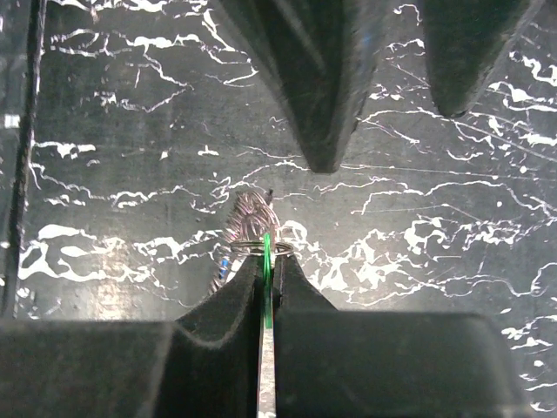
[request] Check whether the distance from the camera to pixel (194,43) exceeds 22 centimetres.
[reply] yes
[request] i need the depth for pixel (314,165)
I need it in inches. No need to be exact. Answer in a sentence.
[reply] Relative to the camera, pixel (314,165) sits at a depth of 5 inches.
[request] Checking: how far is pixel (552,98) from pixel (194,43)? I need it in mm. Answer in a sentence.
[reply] Pixel (194,43) lies at a distance from pixel (552,98) of about 372 millimetres.
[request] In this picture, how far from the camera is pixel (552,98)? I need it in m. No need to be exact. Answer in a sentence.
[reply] Seen from the camera, pixel (552,98) lies at a depth of 0.39 metres.
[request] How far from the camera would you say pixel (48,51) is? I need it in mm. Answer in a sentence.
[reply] In camera coordinates, pixel (48,51) has a depth of 301 millimetres.
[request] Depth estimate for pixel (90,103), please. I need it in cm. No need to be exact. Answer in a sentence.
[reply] From the viewpoint of this photo, pixel (90,103) is 30 centimetres away.
